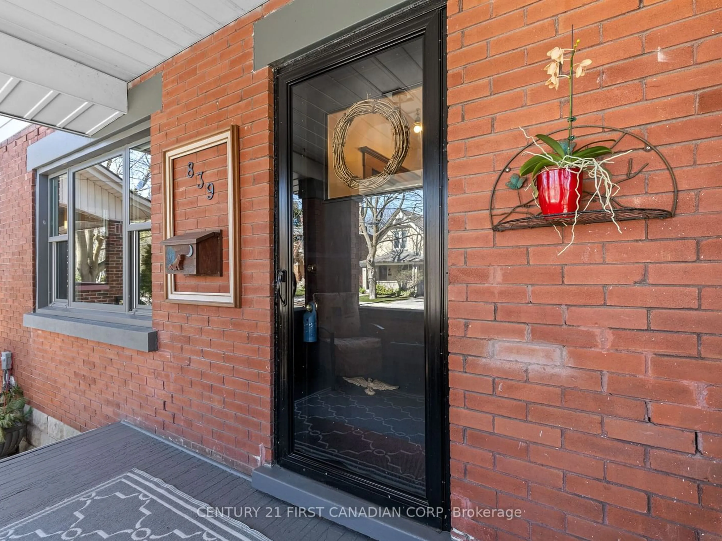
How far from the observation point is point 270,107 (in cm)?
210

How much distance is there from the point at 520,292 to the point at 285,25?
186 centimetres

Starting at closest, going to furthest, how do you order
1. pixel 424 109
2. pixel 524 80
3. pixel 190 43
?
pixel 524 80
pixel 424 109
pixel 190 43

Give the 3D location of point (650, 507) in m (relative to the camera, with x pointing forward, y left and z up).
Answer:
(1.17, -0.92, -0.76)

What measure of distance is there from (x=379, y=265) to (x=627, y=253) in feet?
3.28

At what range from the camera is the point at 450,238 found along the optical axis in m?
1.52

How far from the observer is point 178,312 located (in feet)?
8.36

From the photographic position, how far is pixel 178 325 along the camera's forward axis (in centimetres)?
255

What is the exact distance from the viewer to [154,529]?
5.67ft

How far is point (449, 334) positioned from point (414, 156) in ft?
2.72

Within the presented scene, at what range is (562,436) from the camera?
4.27 ft

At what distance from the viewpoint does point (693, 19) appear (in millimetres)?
1125

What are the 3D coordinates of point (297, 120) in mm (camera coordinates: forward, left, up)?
(2095, 366, 860)

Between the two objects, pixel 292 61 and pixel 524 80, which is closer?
pixel 524 80

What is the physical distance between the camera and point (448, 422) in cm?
157

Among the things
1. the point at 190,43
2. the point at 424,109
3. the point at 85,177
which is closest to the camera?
the point at 424,109

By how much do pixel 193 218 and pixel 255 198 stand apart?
1.99ft

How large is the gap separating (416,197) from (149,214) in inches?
95.1

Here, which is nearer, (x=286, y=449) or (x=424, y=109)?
(x=424, y=109)

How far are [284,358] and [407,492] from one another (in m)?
0.93

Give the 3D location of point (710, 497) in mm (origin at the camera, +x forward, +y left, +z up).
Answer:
(1100, -1044, -680)

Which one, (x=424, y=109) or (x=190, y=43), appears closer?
(x=424, y=109)

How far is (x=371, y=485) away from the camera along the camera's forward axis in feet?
5.88
